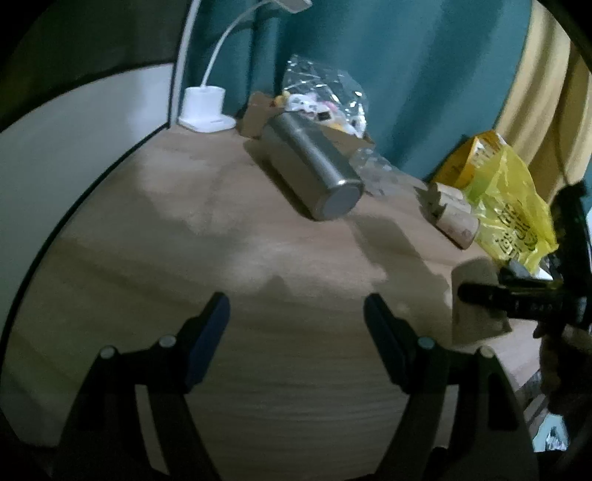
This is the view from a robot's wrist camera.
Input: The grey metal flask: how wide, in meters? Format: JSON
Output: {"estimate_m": 0.073}
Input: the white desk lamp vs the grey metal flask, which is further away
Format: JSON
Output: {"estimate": "white desk lamp"}
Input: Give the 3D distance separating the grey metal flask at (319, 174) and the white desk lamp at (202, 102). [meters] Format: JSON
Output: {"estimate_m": 0.288}
